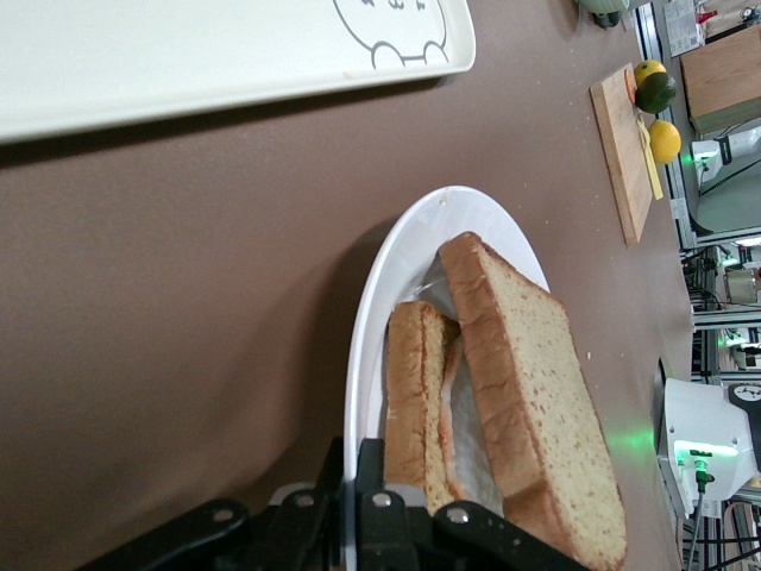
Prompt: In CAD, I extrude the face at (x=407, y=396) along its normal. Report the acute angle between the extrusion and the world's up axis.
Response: 74 degrees

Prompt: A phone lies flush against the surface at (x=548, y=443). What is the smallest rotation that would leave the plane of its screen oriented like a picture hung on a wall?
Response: 74 degrees

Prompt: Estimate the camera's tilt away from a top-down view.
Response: 51 degrees

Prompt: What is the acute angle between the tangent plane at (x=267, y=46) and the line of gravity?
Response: 89 degrees

